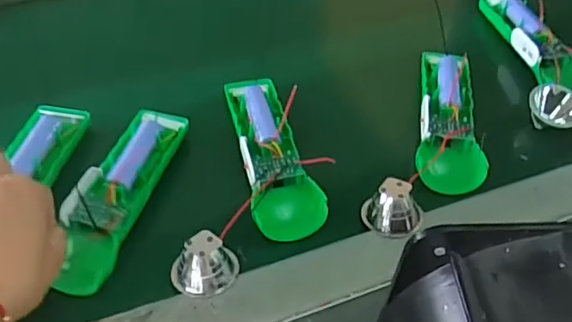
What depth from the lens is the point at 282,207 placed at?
0.389m

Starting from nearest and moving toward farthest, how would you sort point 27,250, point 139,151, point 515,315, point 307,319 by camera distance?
1. point 515,315
2. point 27,250
3. point 307,319
4. point 139,151

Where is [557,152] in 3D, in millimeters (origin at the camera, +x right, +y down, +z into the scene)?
(216, -7, 442)

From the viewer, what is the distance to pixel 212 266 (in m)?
0.354

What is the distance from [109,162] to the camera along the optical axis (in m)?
0.395

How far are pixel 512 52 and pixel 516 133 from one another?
0.078 m

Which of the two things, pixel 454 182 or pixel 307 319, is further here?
pixel 454 182

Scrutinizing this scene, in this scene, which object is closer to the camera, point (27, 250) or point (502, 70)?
point (27, 250)

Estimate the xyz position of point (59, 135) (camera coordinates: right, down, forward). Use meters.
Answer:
(-0.169, -0.019, 0.414)

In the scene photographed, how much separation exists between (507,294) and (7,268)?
0.226 meters

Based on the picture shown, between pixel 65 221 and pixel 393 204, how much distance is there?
0.217 m

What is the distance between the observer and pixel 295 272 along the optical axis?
36.5 cm

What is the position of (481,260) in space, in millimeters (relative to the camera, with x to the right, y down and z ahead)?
(78, 40, 222)

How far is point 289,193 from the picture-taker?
0.395 metres

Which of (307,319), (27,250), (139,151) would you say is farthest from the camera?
(139,151)

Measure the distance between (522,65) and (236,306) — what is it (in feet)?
1.071

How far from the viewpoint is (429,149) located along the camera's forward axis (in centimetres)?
40.7

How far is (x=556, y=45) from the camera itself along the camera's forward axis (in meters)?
0.464

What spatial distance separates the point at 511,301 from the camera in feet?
0.681

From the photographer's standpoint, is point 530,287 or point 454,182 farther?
point 454,182

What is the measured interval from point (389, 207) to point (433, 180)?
4.8cm

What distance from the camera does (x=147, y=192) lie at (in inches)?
15.37

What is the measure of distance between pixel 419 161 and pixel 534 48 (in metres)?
0.158
